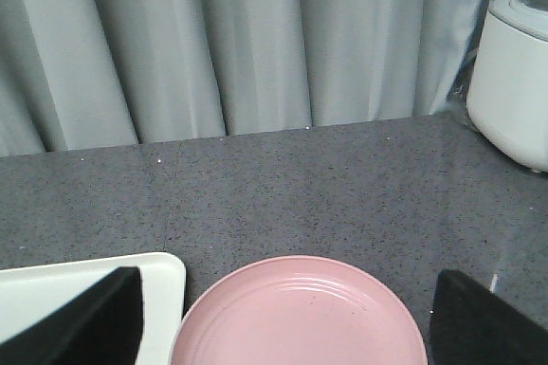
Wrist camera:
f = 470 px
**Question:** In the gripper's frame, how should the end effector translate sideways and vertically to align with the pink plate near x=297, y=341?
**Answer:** You'd move 0.008 m right and 0.196 m down.

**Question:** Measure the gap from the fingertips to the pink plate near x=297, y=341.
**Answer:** Close to 0.298 m.

